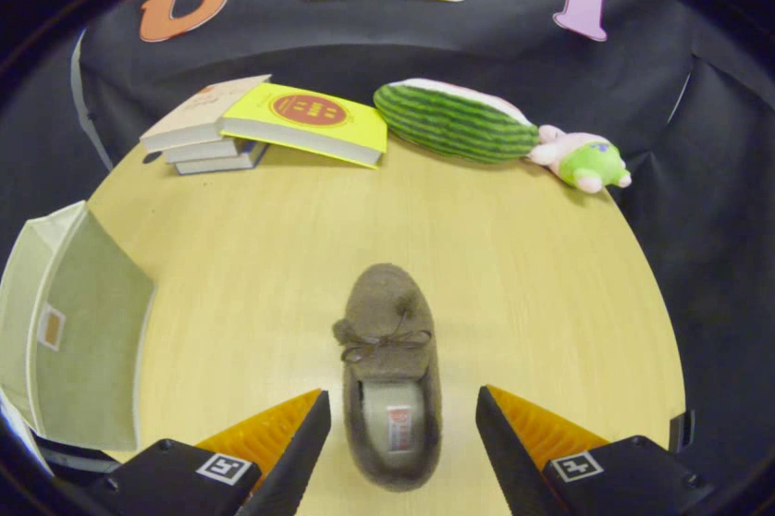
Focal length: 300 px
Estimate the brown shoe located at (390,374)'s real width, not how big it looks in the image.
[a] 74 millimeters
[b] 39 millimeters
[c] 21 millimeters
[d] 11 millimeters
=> [a] 74 millimeters
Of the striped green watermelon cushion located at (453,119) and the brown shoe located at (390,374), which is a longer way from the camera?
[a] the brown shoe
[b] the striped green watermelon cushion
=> [b] the striped green watermelon cushion
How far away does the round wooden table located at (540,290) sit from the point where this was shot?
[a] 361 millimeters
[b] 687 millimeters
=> [a] 361 millimeters
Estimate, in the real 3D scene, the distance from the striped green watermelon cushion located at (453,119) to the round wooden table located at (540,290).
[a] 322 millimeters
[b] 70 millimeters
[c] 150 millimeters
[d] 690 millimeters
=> [a] 322 millimeters
